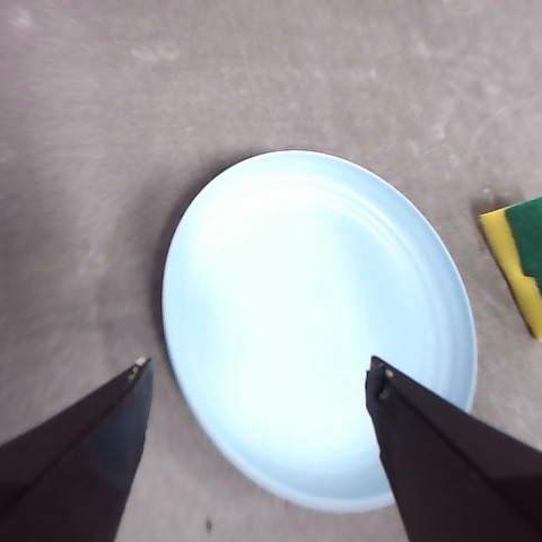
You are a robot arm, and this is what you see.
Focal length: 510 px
**How much does the wrist need to advance for the fingertips to be even with the plate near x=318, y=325?**
About 16.6 cm.

**Quick one: lateral offset from the jaws to the plate?**
Right: 3.6 cm.

